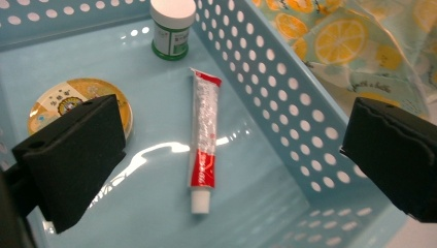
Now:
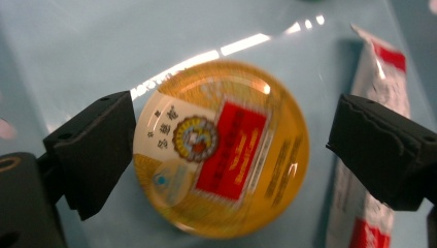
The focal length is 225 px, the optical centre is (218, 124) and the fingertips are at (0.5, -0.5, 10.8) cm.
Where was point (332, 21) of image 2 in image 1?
[184, 68]
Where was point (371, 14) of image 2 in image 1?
[206, 66]
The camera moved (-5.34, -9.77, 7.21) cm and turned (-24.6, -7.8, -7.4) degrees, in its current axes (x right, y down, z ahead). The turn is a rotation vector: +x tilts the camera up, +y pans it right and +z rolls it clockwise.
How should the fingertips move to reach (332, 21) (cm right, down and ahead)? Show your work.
Match in image 1: (184, 68)
Lens distortion: small
Corrected for the turn = (184, 68) rotated by (24.6, 7.8, 7.4) degrees = (227, -57)
Disparity in x = 227 - 332 = -105 px
Pixels from centre = 227 - 218 = 9 px
Depth = (focal length * move right - pixels from centre * move ahead) / disparity = (225 * (-5.34) - 9 * 7.21) / (-105) = (-1201.5 - 64.89) / (-105) = -1266.39 / (-105) = 12.1 cm
Right of the camera = (x - centre x) * depth / focal length = (332 - 218) * 12.1 / 225 = 6.1 cm
Down from the camera = (y - centre y) * depth / focal length = (21 - 124) * 12.1 / 225 = -5.5 cm
Offset = (right, down, depth) - fingertips = (6.1, -5.5, 12.1) - (0.5, -0.5, 10.8) = (5.6, -5.0, 1.3) cm
Between the fingers? no
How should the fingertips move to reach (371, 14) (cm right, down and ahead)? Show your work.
Match in image 1: (206, 66)
Lens distortion: small
Corrected for the turn = (206, 66) rotated by (24.6, 7.8, 7.4) degrees = (255, -58)
Disparity in x = 255 - 371 = -116 px
Pixels from centre = 255 - 218 = 37 px
Depth = (focal length * move right - pixels from centre * move ahead) / disparity = (225 * (-5.34) - 37 * 7.21) / (-116) = (-1201.5 - 266.77) / (-116) = -1468.27 / (-116) = 12.7 cm
Right of the camera: about 8.8 cm
Down from the camera: about -6.2 cm
Offset = (right, down, depth) - fingertips = (8.8, -6.2, 12.7) - (0.5, -0.5, 10.8) = (8.3, -5.7, 1.9) cm
Between the fingers? no
